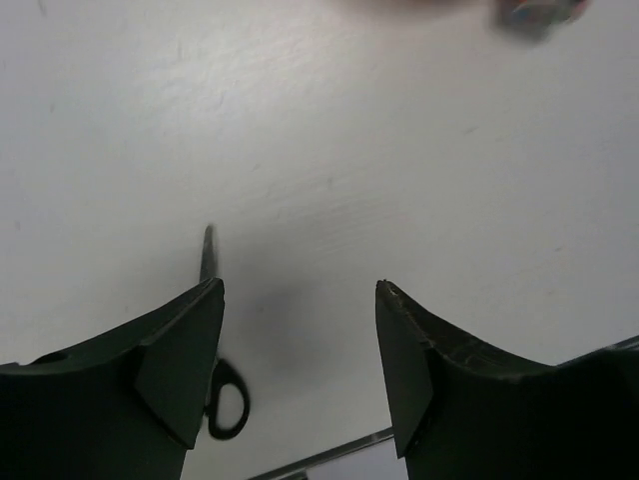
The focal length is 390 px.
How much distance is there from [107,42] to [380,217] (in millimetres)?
199

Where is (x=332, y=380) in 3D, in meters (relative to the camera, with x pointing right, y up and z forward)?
(0.016, -0.103, 0.297)

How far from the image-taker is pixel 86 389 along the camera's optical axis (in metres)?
0.06

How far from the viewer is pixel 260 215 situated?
26.1cm

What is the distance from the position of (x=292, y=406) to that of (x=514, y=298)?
192mm

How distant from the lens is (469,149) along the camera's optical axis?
271 millimetres

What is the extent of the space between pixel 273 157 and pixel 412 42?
116mm

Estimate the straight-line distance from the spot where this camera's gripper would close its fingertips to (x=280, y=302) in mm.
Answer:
131

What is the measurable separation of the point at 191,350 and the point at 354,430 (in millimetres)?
241

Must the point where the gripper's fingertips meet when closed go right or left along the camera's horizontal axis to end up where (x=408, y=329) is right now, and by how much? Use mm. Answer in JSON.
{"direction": "right", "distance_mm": 29}

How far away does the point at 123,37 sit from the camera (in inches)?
8.86

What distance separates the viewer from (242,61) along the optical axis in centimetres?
23.7

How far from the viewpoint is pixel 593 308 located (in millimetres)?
318

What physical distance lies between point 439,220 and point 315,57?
0.14 metres

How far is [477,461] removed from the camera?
0.207 ft

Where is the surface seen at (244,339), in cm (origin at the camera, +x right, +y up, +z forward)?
(-4.8, -6.8, 27.9)

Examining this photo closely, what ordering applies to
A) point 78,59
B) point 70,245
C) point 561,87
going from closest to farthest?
1. point 78,59
2. point 70,245
3. point 561,87

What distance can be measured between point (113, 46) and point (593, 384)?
26.8cm

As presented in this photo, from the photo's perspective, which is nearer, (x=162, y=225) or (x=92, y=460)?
(x=92, y=460)

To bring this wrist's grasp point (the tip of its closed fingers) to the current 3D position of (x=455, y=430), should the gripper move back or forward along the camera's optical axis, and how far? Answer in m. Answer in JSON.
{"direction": "back", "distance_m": 0.083}

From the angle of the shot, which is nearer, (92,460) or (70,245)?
(92,460)

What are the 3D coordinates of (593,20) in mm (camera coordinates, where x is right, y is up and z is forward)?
(191, 151, 264)

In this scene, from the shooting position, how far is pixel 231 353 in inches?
11.01

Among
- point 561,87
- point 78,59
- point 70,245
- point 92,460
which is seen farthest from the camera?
point 561,87

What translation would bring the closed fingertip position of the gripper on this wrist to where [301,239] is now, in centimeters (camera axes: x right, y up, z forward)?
(-0.2, 2.0, 11.9)

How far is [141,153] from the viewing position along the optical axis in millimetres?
241

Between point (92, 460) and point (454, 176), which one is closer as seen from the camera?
point (92, 460)
